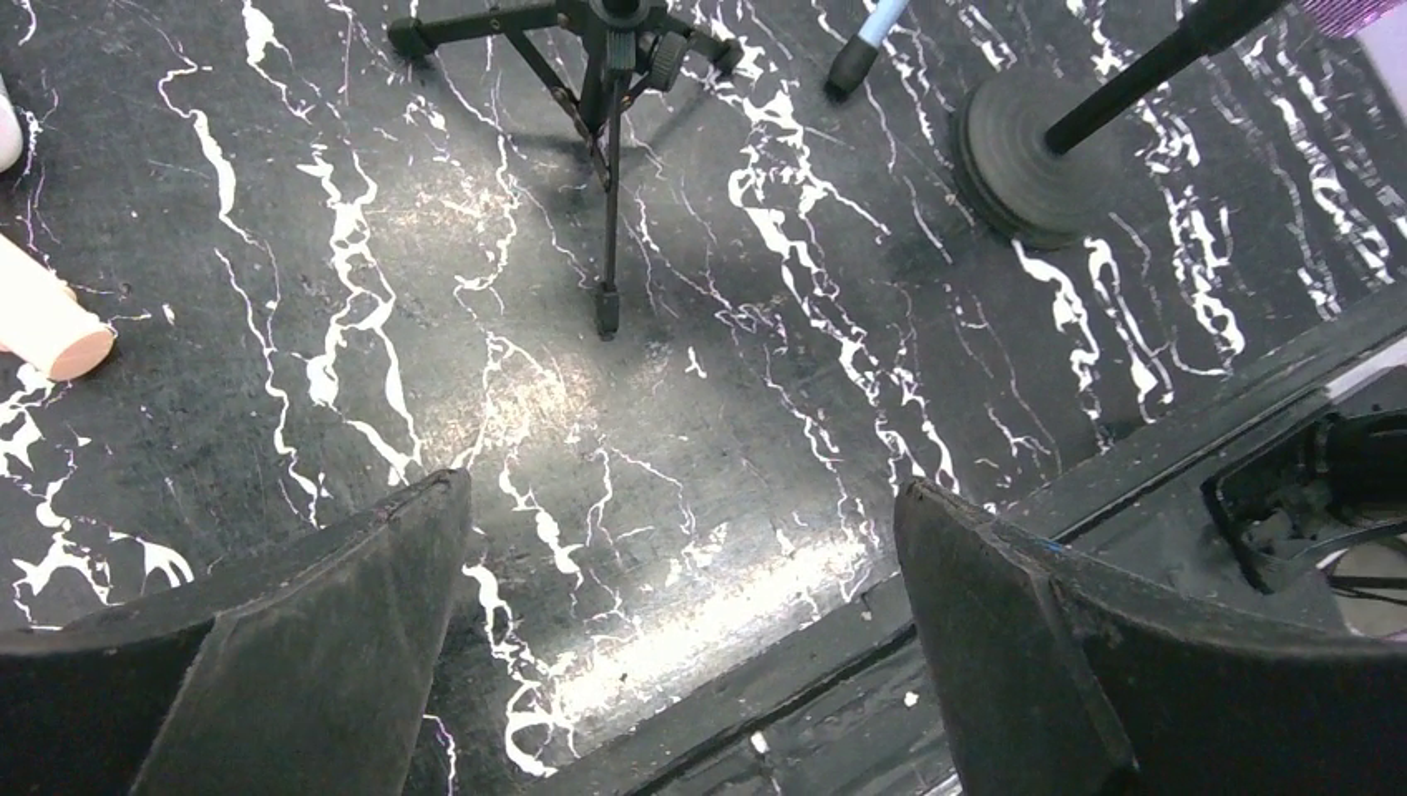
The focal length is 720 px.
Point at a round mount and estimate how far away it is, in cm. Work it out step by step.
Pixel: (1032, 189)
Opposite edges: (971, 93), (1099, 221)
Apparent size = sqrt((1099 - 971)^2 + (221 - 93)^2) = 181 px
True size: about 10.3 cm
Depth = focal length * true size / apparent size = 720 * 10.3 / 181 = 41.0 cm
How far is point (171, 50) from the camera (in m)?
0.30
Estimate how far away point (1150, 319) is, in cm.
42.3
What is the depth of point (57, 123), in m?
0.29
